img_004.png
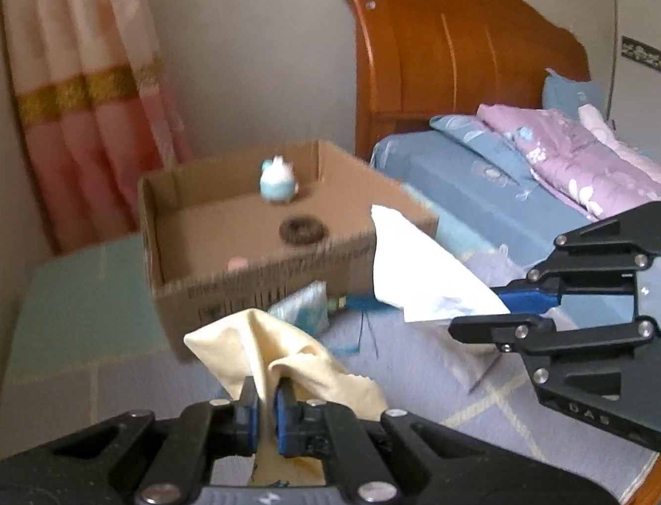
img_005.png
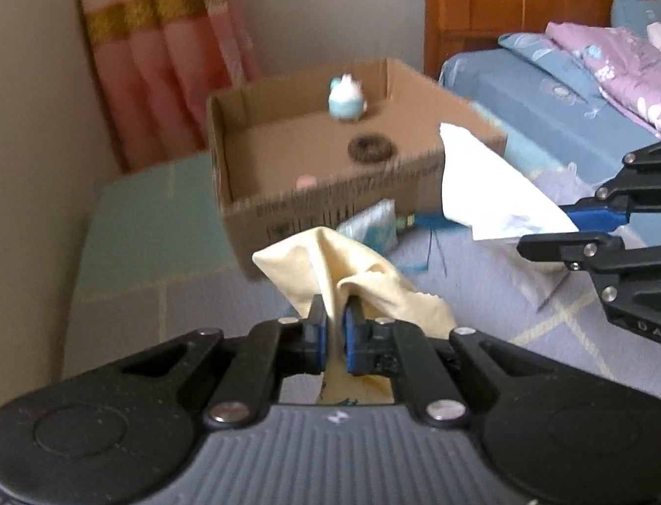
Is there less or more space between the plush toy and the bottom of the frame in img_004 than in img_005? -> less
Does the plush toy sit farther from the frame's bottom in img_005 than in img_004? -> yes
